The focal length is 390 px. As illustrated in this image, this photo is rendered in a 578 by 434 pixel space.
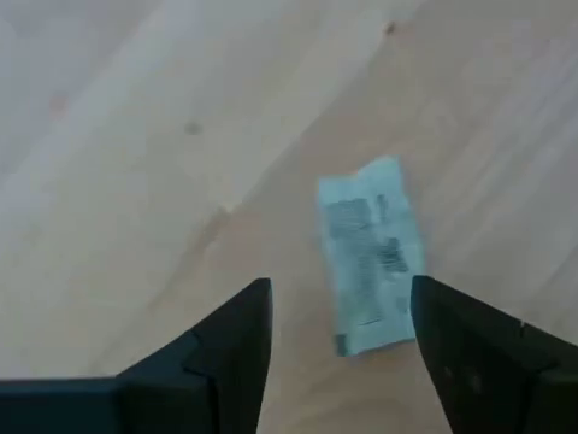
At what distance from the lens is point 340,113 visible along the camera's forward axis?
0.14 metres

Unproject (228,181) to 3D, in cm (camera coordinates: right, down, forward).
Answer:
(-2.2, -1.3, 14.5)

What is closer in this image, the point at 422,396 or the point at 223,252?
the point at 422,396

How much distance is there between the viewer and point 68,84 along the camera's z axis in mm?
173

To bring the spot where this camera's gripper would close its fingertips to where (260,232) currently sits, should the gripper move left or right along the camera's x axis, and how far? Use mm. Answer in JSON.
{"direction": "left", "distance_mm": 24}

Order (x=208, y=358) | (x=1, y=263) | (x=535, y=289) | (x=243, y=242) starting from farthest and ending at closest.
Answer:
(x=1, y=263) → (x=243, y=242) → (x=535, y=289) → (x=208, y=358)

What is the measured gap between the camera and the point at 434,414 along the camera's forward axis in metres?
0.11

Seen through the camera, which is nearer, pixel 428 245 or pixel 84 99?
pixel 428 245

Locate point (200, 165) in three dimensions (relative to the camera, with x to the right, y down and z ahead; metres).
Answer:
(-0.033, -0.019, 0.149)

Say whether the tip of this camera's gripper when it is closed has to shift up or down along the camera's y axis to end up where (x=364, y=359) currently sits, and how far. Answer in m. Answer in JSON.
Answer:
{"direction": "down", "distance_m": 0.025}

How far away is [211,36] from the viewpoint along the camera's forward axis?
15.9 centimetres

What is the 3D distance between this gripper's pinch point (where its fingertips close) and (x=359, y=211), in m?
0.03

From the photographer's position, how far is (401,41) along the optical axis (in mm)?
139

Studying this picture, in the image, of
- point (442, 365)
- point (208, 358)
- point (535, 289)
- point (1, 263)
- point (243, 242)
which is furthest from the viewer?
point (1, 263)

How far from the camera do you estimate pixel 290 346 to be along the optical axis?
0.419ft

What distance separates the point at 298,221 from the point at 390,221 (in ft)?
0.10

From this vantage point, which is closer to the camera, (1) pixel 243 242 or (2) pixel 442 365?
(2) pixel 442 365

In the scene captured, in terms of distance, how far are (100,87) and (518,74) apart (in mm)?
162

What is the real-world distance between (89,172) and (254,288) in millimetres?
102

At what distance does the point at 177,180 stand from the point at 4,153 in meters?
0.09

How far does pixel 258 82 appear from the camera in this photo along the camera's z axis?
0.15m

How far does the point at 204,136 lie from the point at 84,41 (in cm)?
7.8

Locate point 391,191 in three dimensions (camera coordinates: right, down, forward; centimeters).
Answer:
(3.4, -0.9, 12.9)

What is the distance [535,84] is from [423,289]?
0.272 ft

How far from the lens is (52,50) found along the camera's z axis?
179 mm

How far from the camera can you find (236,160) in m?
0.15

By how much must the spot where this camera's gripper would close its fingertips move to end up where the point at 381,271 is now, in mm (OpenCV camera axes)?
(16, -2, 16)
